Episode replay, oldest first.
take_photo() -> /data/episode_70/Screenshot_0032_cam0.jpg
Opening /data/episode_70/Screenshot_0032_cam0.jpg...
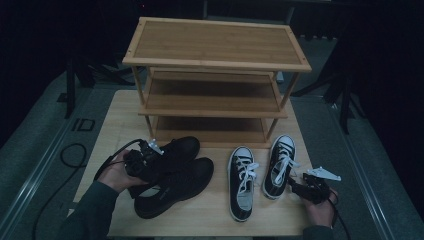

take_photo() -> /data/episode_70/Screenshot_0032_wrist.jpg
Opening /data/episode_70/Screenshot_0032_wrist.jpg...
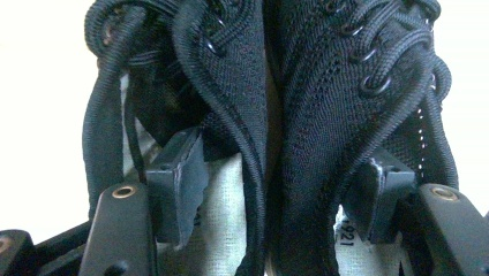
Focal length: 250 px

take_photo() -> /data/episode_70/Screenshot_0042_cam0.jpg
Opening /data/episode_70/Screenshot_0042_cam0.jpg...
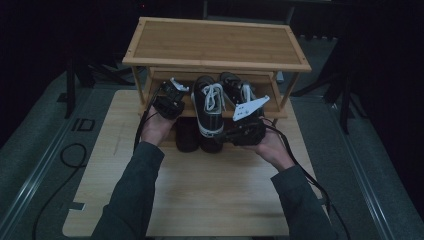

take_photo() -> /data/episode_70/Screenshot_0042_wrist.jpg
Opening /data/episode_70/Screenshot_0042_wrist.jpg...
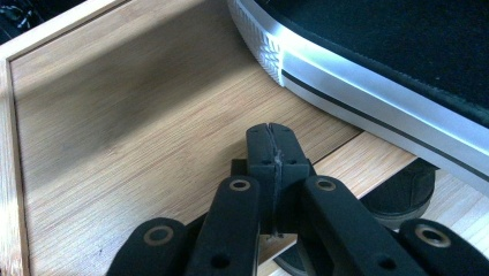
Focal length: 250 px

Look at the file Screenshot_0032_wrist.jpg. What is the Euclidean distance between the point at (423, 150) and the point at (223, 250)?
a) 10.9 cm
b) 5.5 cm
a) 10.9 cm
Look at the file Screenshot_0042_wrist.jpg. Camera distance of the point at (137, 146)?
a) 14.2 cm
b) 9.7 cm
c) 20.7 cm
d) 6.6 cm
a) 14.2 cm
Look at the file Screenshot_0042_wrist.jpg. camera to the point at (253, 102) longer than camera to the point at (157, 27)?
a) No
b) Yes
a) No
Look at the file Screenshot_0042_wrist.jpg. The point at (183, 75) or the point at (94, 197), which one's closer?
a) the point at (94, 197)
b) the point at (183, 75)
a) the point at (94, 197)
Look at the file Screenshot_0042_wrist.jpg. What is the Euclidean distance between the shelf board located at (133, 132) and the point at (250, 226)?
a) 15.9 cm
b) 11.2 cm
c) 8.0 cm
b) 11.2 cm
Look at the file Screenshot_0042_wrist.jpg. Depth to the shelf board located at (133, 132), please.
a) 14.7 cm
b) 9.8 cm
a) 14.7 cm
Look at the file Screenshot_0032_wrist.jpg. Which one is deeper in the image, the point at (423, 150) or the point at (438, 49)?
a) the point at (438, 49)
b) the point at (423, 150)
a) the point at (438, 49)
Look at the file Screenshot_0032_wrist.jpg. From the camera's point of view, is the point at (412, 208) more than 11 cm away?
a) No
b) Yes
a) No
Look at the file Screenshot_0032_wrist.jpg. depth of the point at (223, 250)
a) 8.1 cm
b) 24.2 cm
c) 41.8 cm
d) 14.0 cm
d) 14.0 cm
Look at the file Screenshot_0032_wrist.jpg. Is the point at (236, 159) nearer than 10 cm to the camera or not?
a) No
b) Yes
a) No
